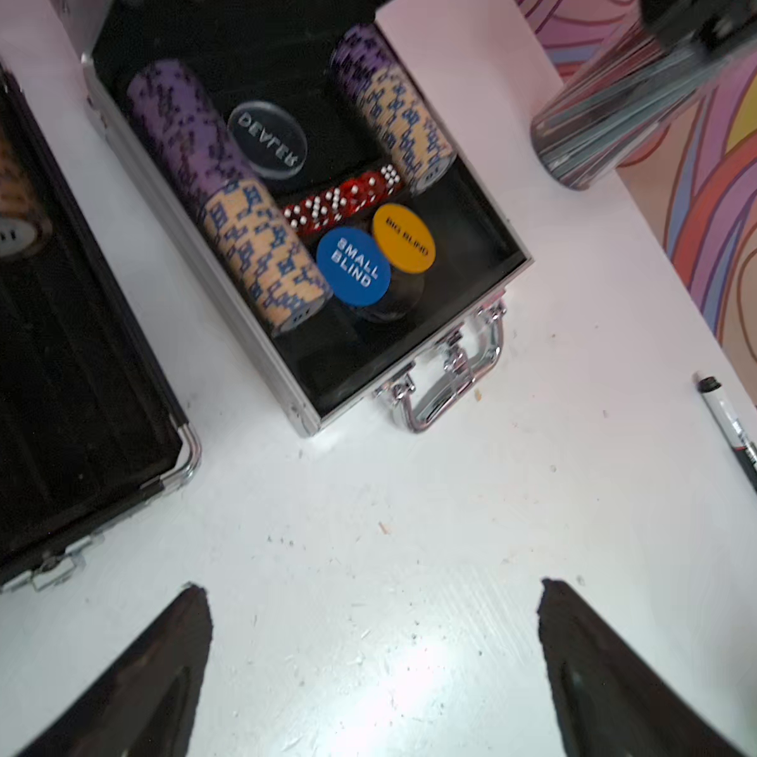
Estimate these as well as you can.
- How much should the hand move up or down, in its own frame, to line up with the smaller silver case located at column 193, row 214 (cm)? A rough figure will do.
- 6 centimeters up
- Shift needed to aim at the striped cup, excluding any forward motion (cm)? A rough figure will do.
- 20 centimeters right / 10 centimeters up
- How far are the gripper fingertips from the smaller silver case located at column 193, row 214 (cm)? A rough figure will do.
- 19 centimeters
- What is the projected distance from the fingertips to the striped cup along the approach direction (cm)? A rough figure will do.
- 34 centimeters
